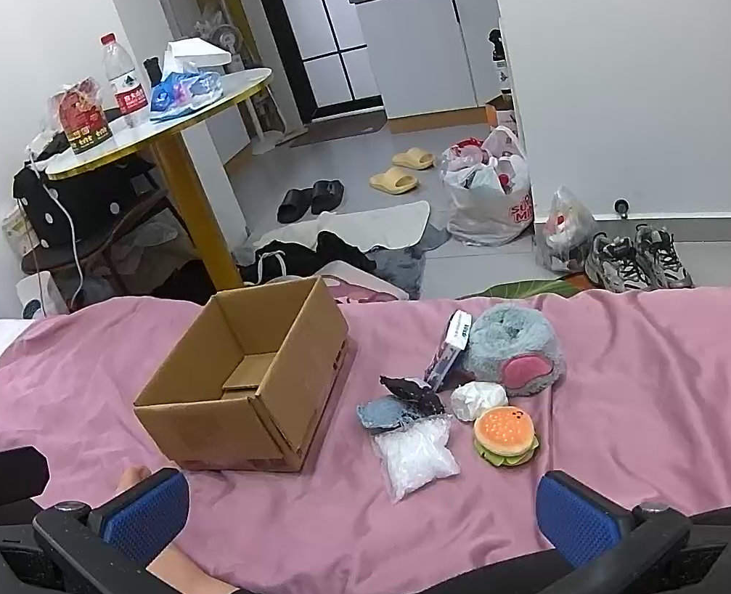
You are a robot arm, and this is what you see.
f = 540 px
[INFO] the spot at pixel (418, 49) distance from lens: 2.42 m.
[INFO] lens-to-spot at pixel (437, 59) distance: 2.42 m.
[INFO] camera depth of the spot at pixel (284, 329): 0.63 m.
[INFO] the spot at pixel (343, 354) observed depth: 0.60 m.
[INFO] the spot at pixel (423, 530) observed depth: 0.39 m.
